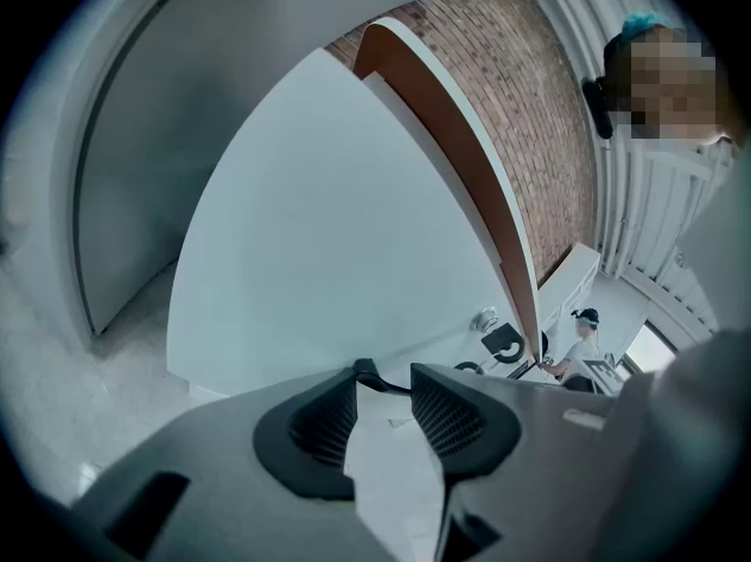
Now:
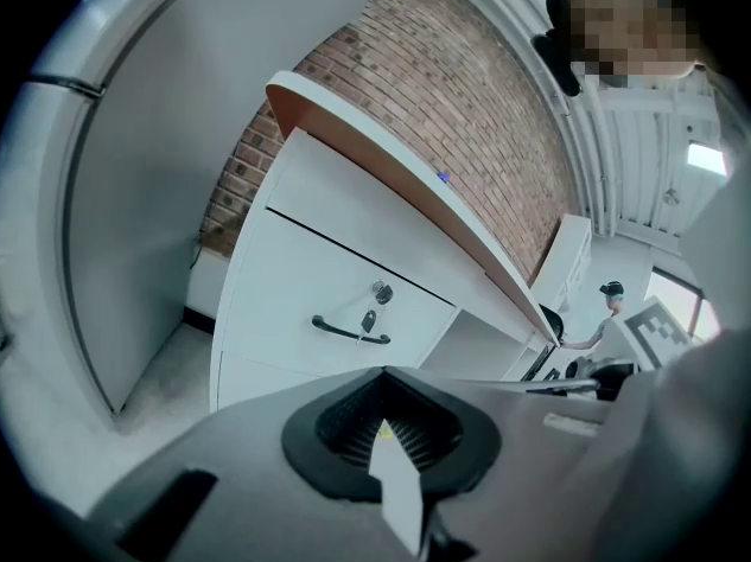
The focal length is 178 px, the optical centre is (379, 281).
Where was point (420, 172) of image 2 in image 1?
[484, 142]
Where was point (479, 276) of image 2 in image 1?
[495, 265]
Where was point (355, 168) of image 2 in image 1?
[418, 124]
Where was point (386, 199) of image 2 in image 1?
[437, 162]
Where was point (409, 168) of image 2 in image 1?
[476, 135]
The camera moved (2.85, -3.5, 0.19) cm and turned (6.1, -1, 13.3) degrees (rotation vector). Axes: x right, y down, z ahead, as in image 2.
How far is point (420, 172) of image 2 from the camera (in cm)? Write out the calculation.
In image 1: (484, 142)
Lens distortion: too large to triangulate
Depth by eye ~ 11.7 cm
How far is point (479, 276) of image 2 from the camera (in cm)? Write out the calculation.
In image 1: (495, 265)
Lens distortion: too large to triangulate
Depth by eye ~ 26.9 cm
